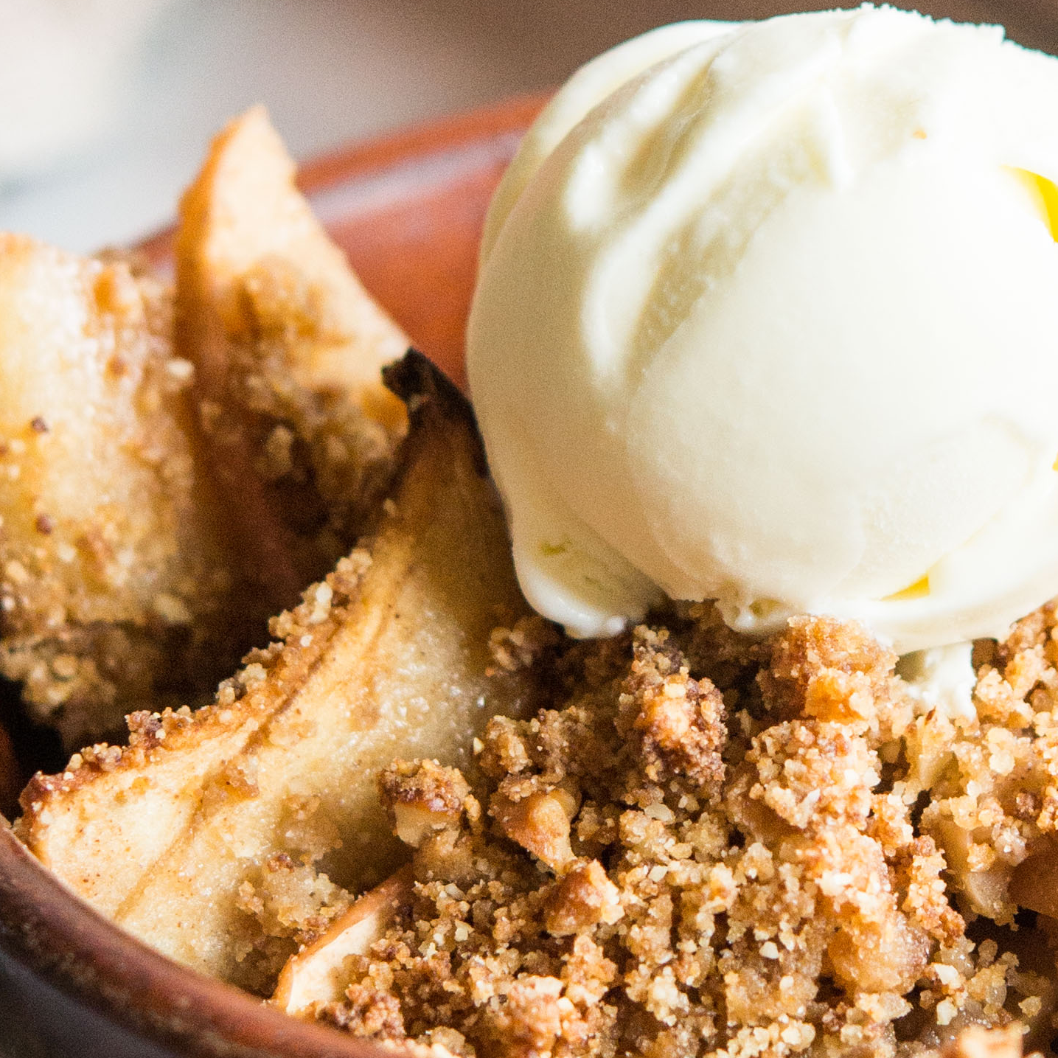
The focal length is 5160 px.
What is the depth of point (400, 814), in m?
0.343
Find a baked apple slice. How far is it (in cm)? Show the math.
Position in the image: (158, 442)
Opposite edges: (16, 690), (296, 180)
Apparent size = √((296 - 16)² + (690 - 180)²) = 582 px
Real size ≈ 4.2 cm
Distance from the camera = focal length × real size / apparent size = 5160 × 4.2 / 582 = 37.2 cm
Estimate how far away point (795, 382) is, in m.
0.338
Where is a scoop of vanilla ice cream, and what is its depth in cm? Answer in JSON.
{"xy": [840, 326], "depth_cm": 33.9}
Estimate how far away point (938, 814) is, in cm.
34.1
